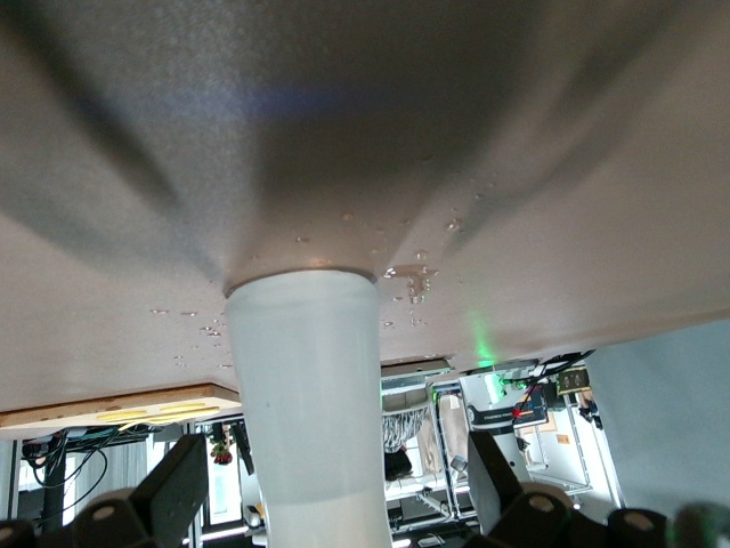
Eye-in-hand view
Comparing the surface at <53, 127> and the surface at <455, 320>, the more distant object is the surface at <455, 320>.
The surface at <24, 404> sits 18.5 inches from the camera.
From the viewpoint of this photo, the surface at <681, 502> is 64.2 inches away.
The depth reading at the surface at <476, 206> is 5.7 inches.
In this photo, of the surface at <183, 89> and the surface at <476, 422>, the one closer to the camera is the surface at <183, 89>.
